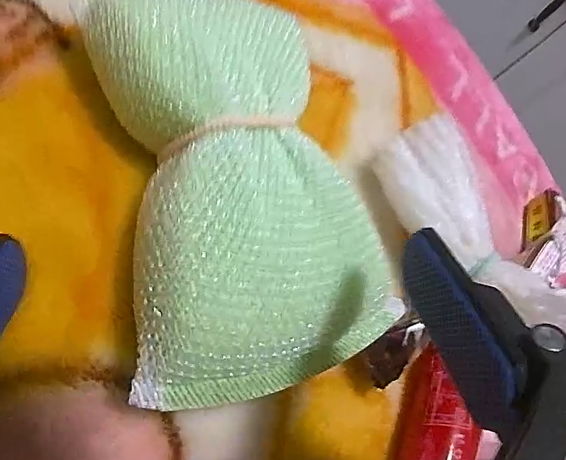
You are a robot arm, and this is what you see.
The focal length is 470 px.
estimated depth of point [152, 250] (cm) = 11
depth to point [151, 432] (cm) = 12
camera distance difference point [483, 273] vs point [260, 349] (cm) = 5
point [27, 451] depth from viewpoint (cm) = 10
point [27, 451] distance from point [475, 230] (cm) = 17
